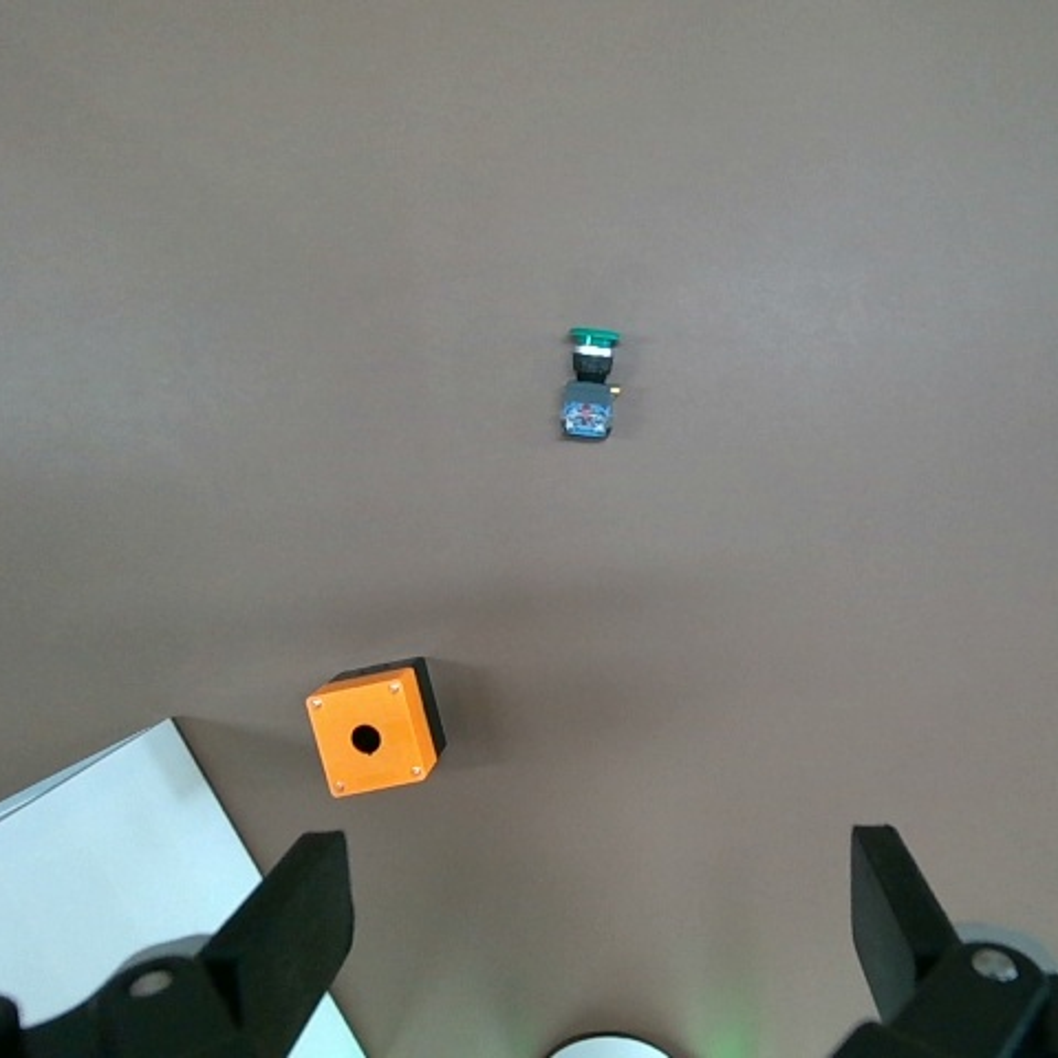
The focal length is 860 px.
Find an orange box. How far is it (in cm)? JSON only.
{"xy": [375, 721], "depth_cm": 61.2}
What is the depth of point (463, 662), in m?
0.67
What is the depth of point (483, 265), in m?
0.63
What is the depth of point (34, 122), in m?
0.62
